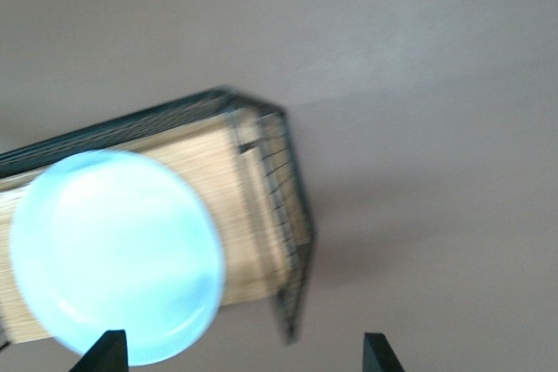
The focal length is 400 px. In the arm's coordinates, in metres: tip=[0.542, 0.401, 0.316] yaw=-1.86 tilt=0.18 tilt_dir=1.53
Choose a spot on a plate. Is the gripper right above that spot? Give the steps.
Plate: at (118, 257)
Going straight down, the gripper lands at: (310, 204)
Gap right in the picture ≈ -0.153 m
Gap up in the picture ≈ -0.020 m
Picture right, in the arm's axes = (cos(yaw), sin(yaw)) = (cos(-1.86), sin(-1.86)) = (-0.285, -0.958)
Picture up, in the arm's axes = (-sin(yaw), cos(yaw)) = (0.958, -0.285)
Move = gap right × picture right + gap up × picture up = -0.153 × (-0.285, -0.958) + (-0.020) × (0.958, -0.285) = (0.024, 0.152) m
Goal = tip + move = (0.542, 0.401) + (0.024, 0.152) = (0.566, 0.553) m
Distance to move = √(0.024² + 0.152²) = 0.154 m
Lined up (within 0.02 m)? 0.154 ≥ 0.02, so no
